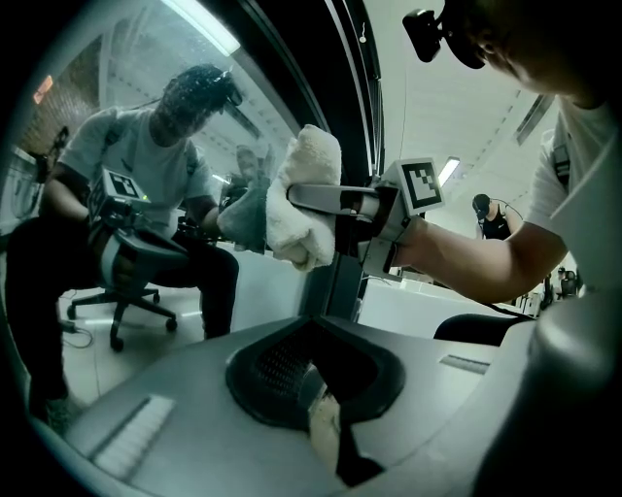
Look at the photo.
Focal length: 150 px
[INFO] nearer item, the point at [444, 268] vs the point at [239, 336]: The point at [239, 336].
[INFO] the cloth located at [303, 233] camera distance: 7 inches.
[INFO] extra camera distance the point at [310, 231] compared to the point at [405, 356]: 5 inches.
